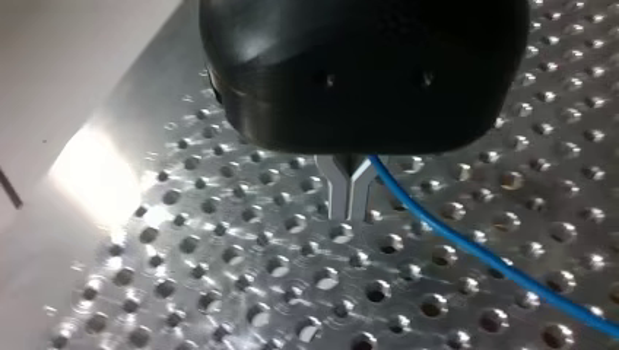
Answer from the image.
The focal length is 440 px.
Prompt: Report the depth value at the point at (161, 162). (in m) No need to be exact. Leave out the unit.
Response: 0.21

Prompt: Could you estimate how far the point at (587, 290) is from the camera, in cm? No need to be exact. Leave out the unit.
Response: 15

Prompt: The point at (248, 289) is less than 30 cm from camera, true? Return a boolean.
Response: true

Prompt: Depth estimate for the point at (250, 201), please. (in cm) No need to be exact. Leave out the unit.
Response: 19

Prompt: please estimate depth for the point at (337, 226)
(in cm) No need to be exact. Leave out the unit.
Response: 18

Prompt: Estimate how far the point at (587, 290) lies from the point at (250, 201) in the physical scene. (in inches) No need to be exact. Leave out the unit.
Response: 5

